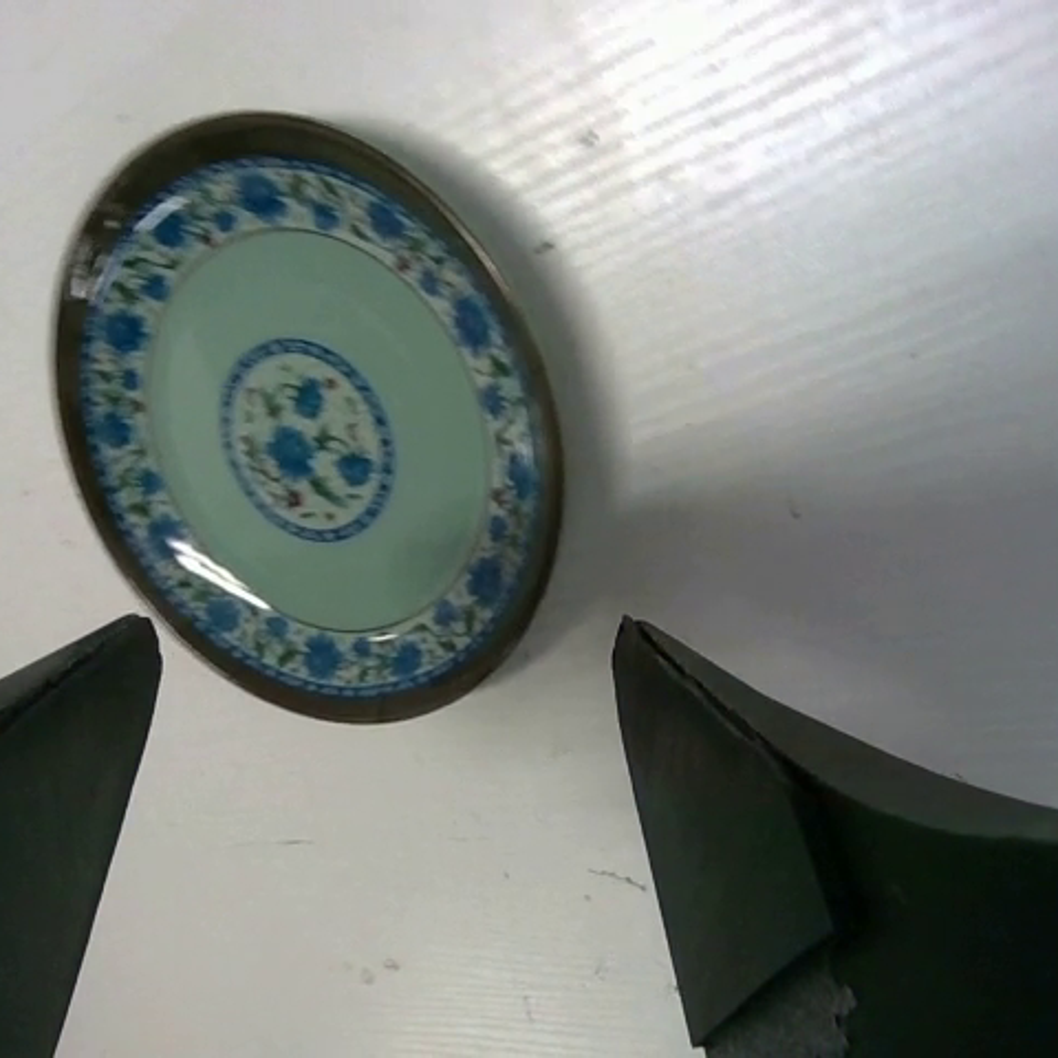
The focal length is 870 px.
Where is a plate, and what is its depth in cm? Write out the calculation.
Pixel: (311, 424)
Opposite edges: (166, 136), (448, 700)
Span in pixels = sqrt((448 - 166)**2 + (700 - 136)**2) = 631 px
Actual span ~ 14.7 cm
Depth = focal length * actual span / span in pixels = 870 * 14.7 / 631 = 20.3 cm
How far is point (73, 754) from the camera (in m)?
0.114
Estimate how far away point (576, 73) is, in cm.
16.3
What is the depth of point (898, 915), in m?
0.063
